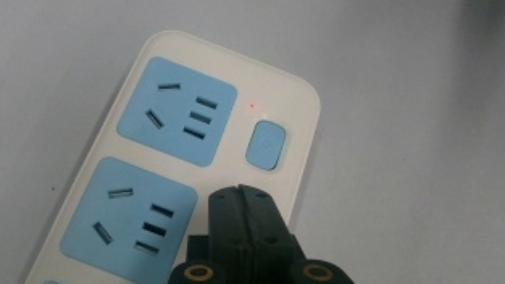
Suppose someone rolled the switch directly at the white power strip. Would it head toward the right or left of the photo?
A) right B) left

B

If you packed items into a bag while scanning the picture left to right, would the blue socket faces go in after the switch?
A) no B) yes

A

Suppose the blue socket faces and the switch traded containers that were each made to measure. Which would end up not fitting, the blue socket faces or the switch?
A) the blue socket faces B) the switch

A

If a pan meant to centre the white power strip went the right way but far too far, which edge of the view would the white power strip drift toward, right or left?
A) right B) left

A

If both were equally far from the lens, would the blue socket faces block more of the view behind it than the switch?
A) yes B) no

A

